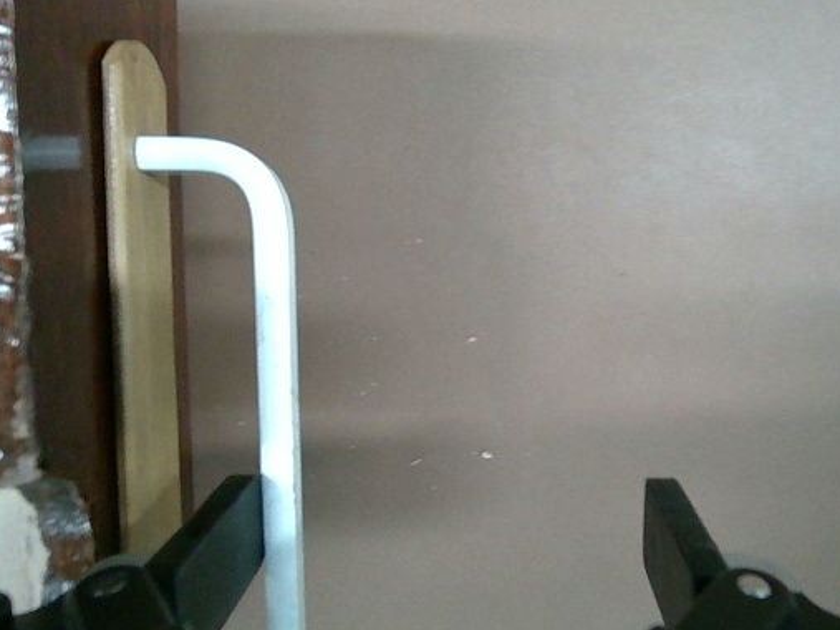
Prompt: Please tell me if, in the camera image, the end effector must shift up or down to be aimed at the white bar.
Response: up

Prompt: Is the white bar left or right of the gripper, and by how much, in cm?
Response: left by 6.2cm

